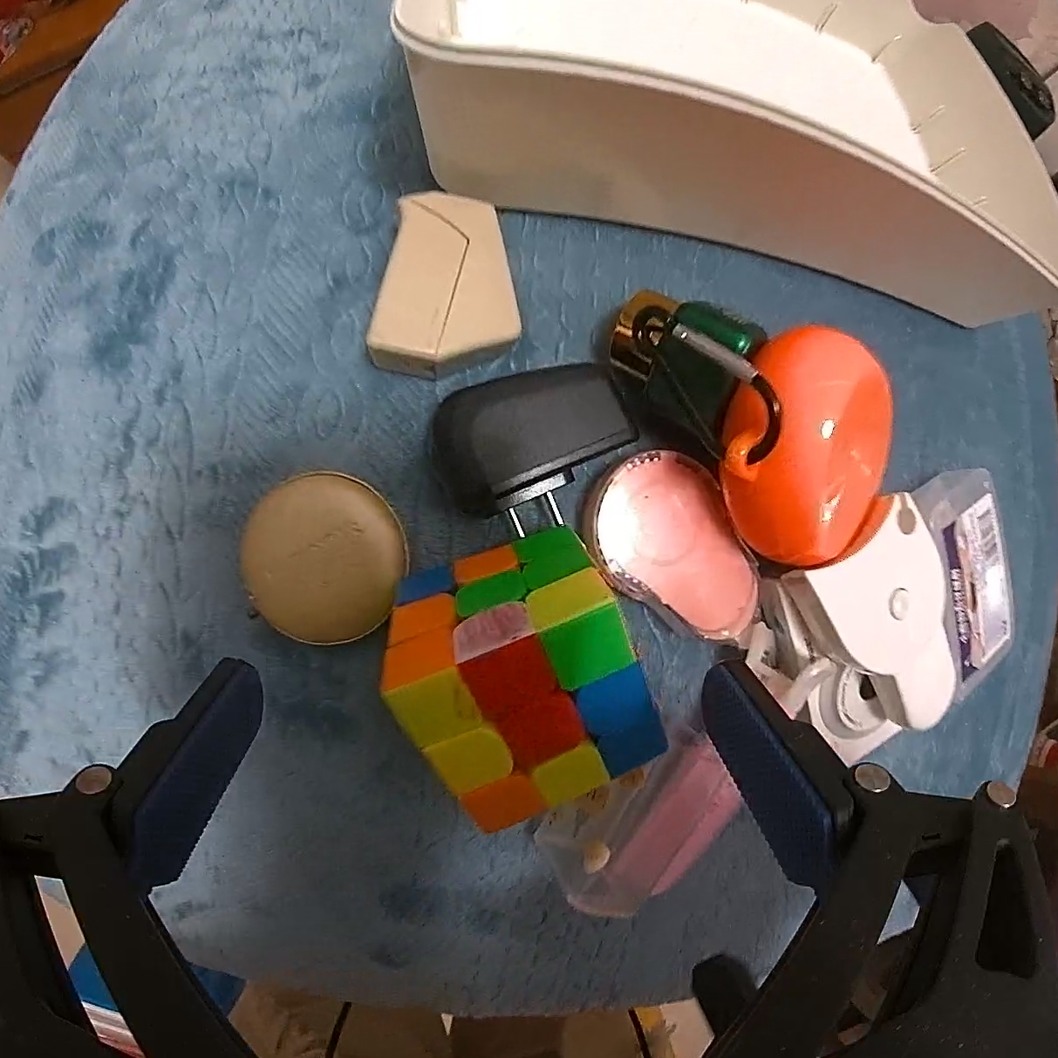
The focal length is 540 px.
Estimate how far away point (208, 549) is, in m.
0.155
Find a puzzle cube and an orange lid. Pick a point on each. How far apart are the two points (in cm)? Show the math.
Puzzle cube: at (511, 671), depth ≈ 9.5 cm
Orange lid: at (836, 399), depth ≈ 10.8 cm
Gap across the image ≈ 10.0 cm
Depth gap = 10.8 - 9.5 = 1.3 cm
Total distance = √(gap across the image² + depth gap²) = √(10.0² + 1.3²) = 10.1 cm
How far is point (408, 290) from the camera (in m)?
0.141
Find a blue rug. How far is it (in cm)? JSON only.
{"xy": [158, 352], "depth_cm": 15.7}
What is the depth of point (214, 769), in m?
0.083
